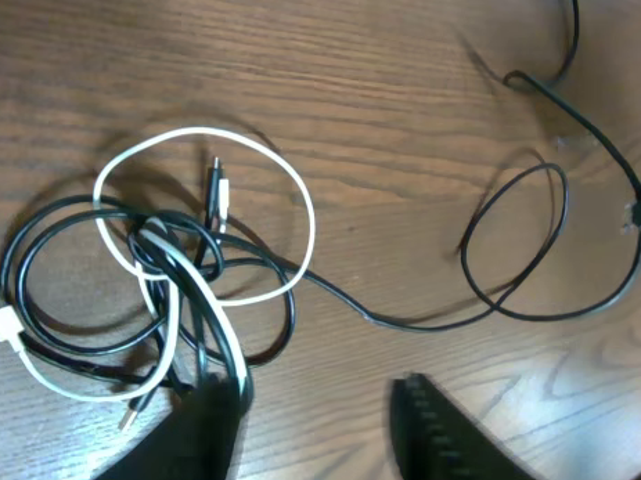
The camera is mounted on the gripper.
Less than 60 cm between the lens and the point at (67, 457)? (Y/N)

Y

Would the point at (272, 446) be more than 80 cm from the camera in this shot? (Y/N)

N

Who's closer to the camera, the point at (398, 325) or the point at (25, 78)?

The point at (25, 78) sits closer.

Check whether the distance from the camera to the point at (355, 277) is below 80 cm. (Y/N)

Y

What is the distance between the point at (281, 133) and the point at (25, 78), measured point to point?

My estimate is 14.4 cm.

